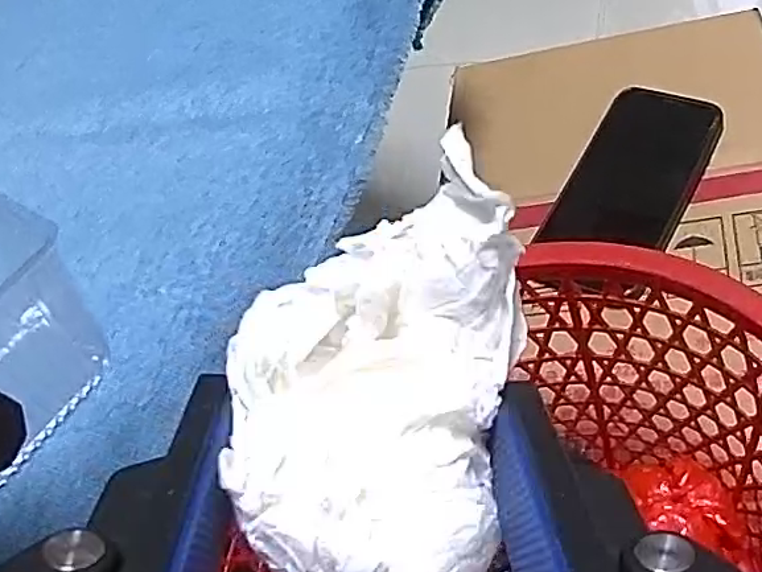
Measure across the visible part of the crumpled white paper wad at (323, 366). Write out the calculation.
Actual size ≈ 3.9 cm
Endpoints: (228, 354), (501, 390)
Apparent size = √((501 − 228)² + (390 − 354)²) = 275 px
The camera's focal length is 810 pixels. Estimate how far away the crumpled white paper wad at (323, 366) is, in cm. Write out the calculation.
Distance = focal length × actual size / apparent size = 810 × 3.9 / 275 = 11.5 cm
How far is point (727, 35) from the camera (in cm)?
48.6
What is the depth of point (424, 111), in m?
0.579
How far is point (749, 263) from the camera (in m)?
0.389
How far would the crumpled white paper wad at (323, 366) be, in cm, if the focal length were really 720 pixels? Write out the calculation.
Distance = focal length × actual size / apparent size = 720 × 3.9 / 275 = 10.2 cm
